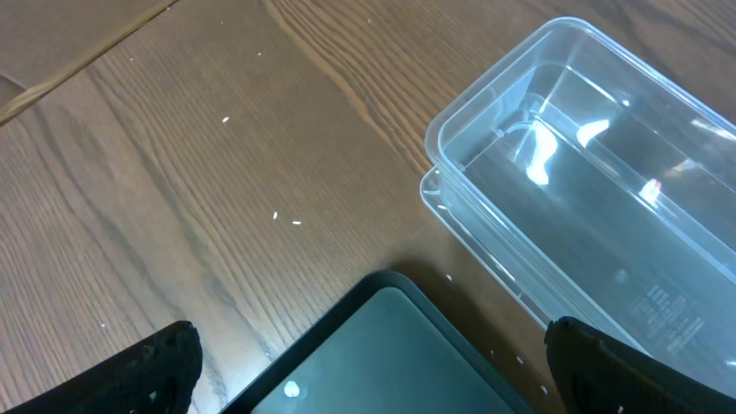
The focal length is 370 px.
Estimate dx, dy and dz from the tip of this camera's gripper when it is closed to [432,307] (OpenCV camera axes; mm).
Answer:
(50, 45, 199)

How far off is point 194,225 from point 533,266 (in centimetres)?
28.5

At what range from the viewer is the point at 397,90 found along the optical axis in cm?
35.6

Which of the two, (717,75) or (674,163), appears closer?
(674,163)

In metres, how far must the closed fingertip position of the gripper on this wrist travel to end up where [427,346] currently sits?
0.212

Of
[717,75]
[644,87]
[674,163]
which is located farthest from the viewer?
[717,75]

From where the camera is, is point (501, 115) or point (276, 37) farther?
point (276, 37)

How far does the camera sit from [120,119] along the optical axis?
1.256 ft

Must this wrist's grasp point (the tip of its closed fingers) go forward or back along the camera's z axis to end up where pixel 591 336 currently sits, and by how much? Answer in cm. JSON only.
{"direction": "back", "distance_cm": 1.9}

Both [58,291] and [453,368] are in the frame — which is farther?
[58,291]

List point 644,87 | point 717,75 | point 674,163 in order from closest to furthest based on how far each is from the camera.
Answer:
point 644,87 < point 674,163 < point 717,75

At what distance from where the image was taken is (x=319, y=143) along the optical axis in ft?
1.147

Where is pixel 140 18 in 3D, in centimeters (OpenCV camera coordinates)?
(-26.0, -21.4, 41.7)

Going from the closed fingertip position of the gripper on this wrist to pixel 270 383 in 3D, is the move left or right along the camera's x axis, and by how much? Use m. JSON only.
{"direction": "left", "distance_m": 0.077}

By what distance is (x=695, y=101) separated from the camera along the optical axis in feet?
0.696

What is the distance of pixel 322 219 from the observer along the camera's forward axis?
32.9cm

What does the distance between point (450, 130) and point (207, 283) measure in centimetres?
24.2

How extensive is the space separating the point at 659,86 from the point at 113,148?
459 millimetres

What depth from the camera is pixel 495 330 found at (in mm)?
288

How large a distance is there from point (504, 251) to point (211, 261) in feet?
0.811

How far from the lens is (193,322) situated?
31.7cm

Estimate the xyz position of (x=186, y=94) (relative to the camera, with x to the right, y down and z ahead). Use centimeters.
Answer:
(-18.9, -11.6, 38.2)

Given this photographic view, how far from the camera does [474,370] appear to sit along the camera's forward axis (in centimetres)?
28.1

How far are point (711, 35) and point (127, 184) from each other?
564mm

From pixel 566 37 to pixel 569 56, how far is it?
0.72 inches

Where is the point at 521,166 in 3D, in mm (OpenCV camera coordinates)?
(130, -36, 321)

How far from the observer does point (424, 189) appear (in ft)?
1.063
